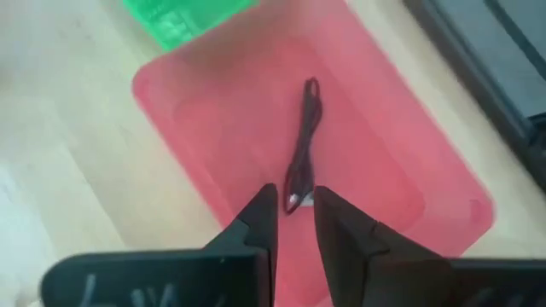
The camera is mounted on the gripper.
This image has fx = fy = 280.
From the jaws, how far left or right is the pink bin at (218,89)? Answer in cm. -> 6.4 cm left
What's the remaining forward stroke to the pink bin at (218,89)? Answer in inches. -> ~7.0 in
